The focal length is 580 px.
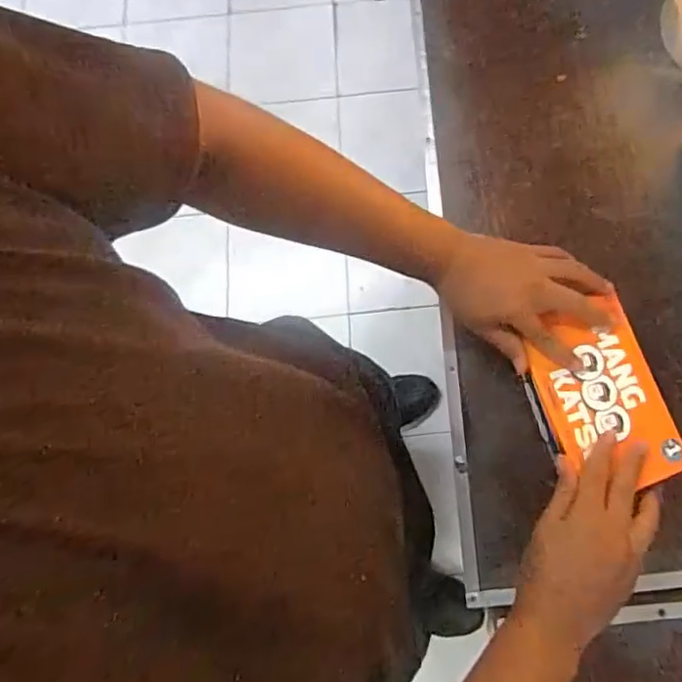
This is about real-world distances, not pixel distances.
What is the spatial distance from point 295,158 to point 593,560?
38.4cm

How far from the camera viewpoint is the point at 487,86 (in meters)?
0.64

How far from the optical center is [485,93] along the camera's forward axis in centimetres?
63.6

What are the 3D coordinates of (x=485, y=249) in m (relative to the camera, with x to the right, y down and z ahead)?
(0.133, -0.085, 0.507)

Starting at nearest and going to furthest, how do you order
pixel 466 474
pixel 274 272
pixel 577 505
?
pixel 577 505, pixel 466 474, pixel 274 272

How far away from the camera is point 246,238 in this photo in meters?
1.47

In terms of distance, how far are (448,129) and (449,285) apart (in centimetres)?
23.0

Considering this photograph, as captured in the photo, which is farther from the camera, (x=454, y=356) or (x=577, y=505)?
(x=454, y=356)

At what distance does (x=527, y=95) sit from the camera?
627 mm

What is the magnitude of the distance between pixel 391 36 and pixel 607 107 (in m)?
1.08

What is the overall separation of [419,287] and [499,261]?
2.988 ft

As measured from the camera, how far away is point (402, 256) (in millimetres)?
500

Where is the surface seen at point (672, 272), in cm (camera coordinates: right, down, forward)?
(35.5, -7.4, 56.5)

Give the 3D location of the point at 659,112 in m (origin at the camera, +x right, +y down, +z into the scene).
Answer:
(0.371, -0.267, 0.593)

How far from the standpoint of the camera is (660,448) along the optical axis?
493 millimetres

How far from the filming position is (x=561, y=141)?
61.4 centimetres

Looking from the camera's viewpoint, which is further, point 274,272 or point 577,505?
point 274,272

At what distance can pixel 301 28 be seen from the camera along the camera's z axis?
5.241 feet

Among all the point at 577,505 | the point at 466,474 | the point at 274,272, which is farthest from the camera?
the point at 274,272

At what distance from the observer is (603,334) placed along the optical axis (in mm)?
518

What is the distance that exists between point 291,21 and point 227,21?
0.588 feet

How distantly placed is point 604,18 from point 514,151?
0.698ft
